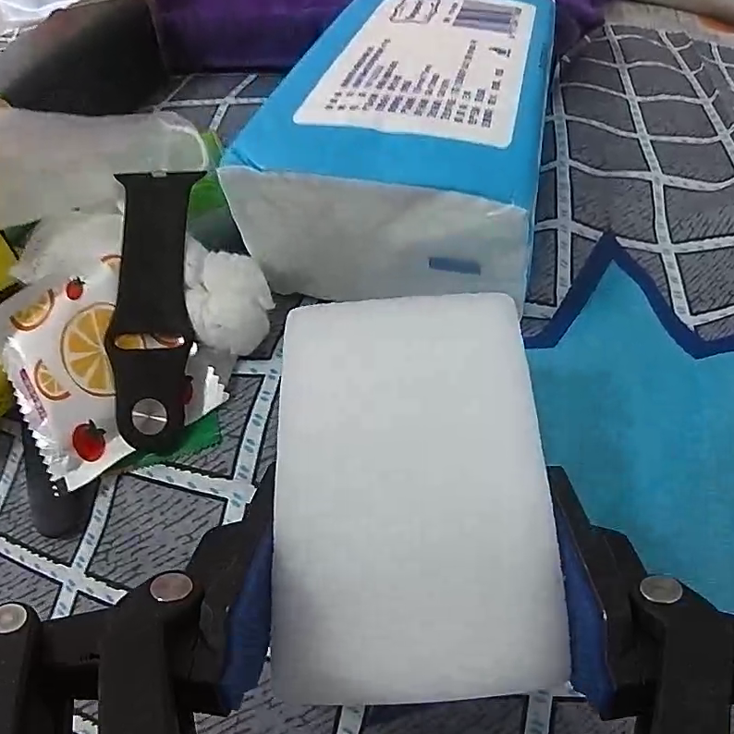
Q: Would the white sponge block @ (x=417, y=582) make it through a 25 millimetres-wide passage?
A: Nope
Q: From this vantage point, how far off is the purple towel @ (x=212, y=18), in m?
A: The purple towel @ (x=212, y=18) has a depth from the camera of 0.270 metres.
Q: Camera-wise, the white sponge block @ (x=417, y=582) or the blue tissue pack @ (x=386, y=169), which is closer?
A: Looking at the white sponge block @ (x=417, y=582) and the blue tissue pack @ (x=386, y=169), the camera sits closer to the white sponge block.
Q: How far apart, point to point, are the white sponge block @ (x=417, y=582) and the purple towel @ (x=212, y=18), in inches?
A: Measured in 3D, the distance from the white sponge block @ (x=417, y=582) to the purple towel @ (x=212, y=18) is 12.0 inches.
